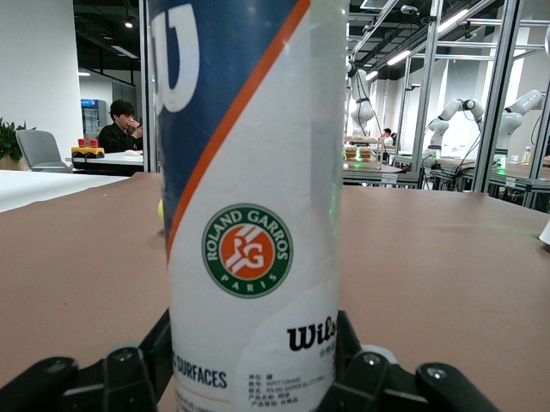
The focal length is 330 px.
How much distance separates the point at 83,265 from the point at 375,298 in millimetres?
335

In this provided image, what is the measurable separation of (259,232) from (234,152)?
26 mm

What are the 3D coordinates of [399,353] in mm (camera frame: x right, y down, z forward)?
(96, 113, 260)

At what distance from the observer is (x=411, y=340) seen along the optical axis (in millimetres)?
278

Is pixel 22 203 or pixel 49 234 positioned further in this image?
pixel 22 203

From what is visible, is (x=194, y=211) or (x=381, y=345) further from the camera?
(x=381, y=345)

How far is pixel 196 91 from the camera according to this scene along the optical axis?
9.8cm

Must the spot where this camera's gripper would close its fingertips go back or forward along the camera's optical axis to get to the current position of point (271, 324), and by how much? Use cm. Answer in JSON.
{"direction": "back", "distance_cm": 5.5}

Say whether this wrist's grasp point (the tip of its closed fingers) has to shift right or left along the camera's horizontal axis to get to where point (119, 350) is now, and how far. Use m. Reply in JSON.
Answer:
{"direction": "left", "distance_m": 0.045}

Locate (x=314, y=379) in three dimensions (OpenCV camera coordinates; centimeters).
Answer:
(1.3, 6.0, 11.8)

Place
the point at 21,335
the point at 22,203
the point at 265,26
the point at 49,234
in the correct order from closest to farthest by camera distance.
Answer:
1. the point at 265,26
2. the point at 21,335
3. the point at 49,234
4. the point at 22,203

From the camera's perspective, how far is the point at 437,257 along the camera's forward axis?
47.9cm

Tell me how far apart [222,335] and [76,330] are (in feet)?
0.724

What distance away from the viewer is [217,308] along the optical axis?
0.108 metres

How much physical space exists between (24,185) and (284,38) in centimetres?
104.0

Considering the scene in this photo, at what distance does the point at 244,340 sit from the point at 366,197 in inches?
34.13

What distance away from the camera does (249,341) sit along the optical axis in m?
0.109

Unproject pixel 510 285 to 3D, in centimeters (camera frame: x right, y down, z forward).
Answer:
(28.0, 9.1, 39.6)

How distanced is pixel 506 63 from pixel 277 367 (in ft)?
4.415

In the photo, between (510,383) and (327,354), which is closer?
(327,354)

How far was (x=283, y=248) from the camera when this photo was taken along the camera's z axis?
0.106 m

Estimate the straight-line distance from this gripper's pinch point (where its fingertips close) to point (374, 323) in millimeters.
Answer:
173

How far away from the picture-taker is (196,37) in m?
0.095

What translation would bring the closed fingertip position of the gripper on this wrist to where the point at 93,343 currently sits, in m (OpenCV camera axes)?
(-0.130, 0.040, 0.086)

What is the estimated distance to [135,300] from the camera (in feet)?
1.041

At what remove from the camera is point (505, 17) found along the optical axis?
1.078 metres

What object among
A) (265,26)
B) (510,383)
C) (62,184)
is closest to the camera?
(265,26)
